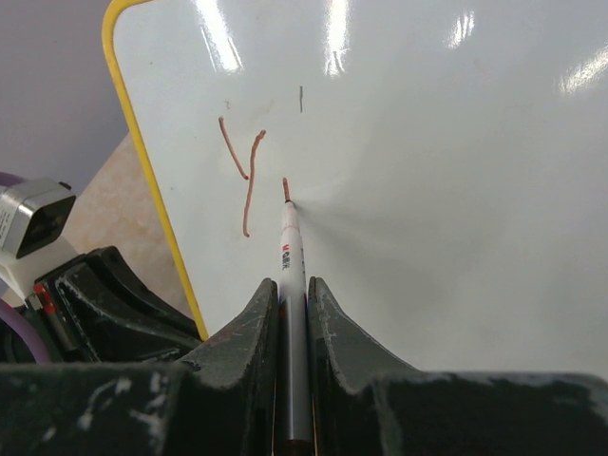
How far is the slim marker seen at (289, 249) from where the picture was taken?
The depth is 6 inches.

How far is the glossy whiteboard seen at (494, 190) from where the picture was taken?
The depth is 7 inches.

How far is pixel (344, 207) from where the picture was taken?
The depth is 8 inches.

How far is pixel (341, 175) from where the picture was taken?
The depth is 8 inches.

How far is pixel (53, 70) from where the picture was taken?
The depth is 21 inches.

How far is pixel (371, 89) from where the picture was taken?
The depth is 7 inches.

